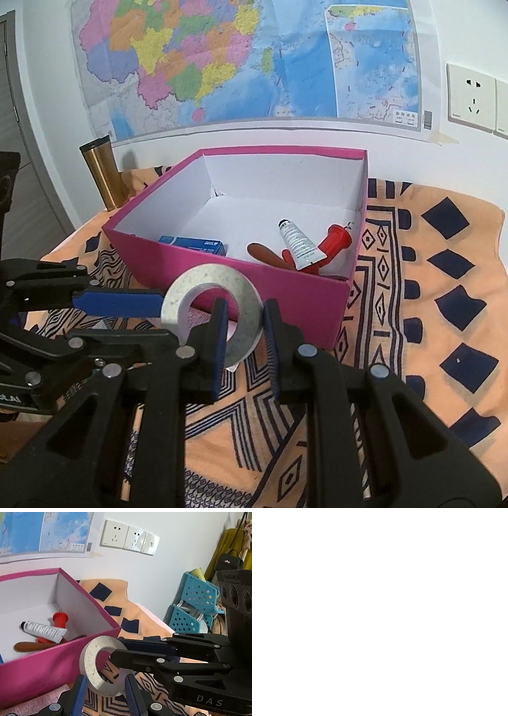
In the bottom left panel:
deeper object, the brown stick at x=34, y=645 vs the surface at x=156, y=709: The brown stick at x=34, y=645
deeper object, the white tube at x=43, y=630 vs the surface at x=43, y=580: The surface at x=43, y=580
deeper object, the pink box at x=7, y=683 vs the blue perforated rack at x=193, y=605: The blue perforated rack
deeper object, the surface at x=91, y=531 vs the red spool at x=59, y=619: The surface at x=91, y=531
deeper object, the surface at x=38, y=538 vs the surface at x=200, y=579: The surface at x=200, y=579
